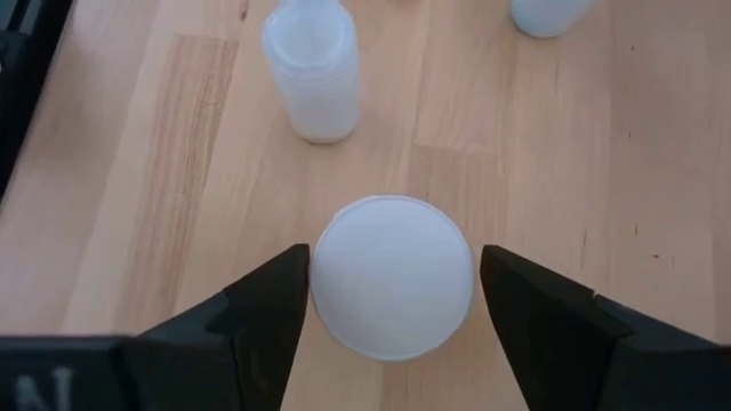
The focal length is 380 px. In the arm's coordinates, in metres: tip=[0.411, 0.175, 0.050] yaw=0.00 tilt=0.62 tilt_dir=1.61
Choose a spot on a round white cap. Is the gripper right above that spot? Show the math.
Round white cap: pixel (392, 268)
Going straight down, the gripper lands at: (399, 271)
Gap right in the picture ≈ -0.003 m
Gap up in the picture ≈ -0.001 m
Picture right, in the arm's axes = (cos(yaw), sin(yaw)) = (cos(0.00), sin(0.00)) = (1.000, 0.000)
Picture up, in the arm's axes = (-sin(yaw), cos(yaw)) = (0.000, 1.000)
Move = gap right · picture right + gap up · picture up = -0.003 · (1.000, 0.000) + (-0.001) · (0.000, 1.000) = (-0.003, -0.001) m
Goal = tip + move = (0.411, 0.175) + (-0.003, -0.001) = (0.408, 0.174) m
Length of the move = √((-0.003)² + (-0.001)²) = 0.003 m
Lined up (within 0.02 m)? 0.003 < 0.02, so yes
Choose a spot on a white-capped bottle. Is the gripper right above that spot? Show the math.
White-capped bottle: pixel (311, 40)
Going straight down, the gripper lands at: (399, 271)
Gap right in the picture ≈ -0.026 m
Gap up in the picture ≈ 0.070 m
Picture right, in the arm's axes = (cos(yaw), sin(yaw)) = (cos(0.00), sin(0.00)) = (1.000, 0.000)
Picture up, in the arm's axes = (-sin(yaw), cos(yaw)) = (0.000, 1.000)
Move = gap right · picture right + gap up · picture up = -0.026 · (1.000, 0.000) + 0.070 · (0.000, 1.000) = (-0.026, 0.070) m
Goal = tip + move = (0.411, 0.175) + (-0.026, 0.070) = (0.385, 0.245) m
Length of the move = √((-0.026)² + 0.070²) = 0.075 m
Lined up (within 0.02 m)? 0.075 ≥ 0.02, so no
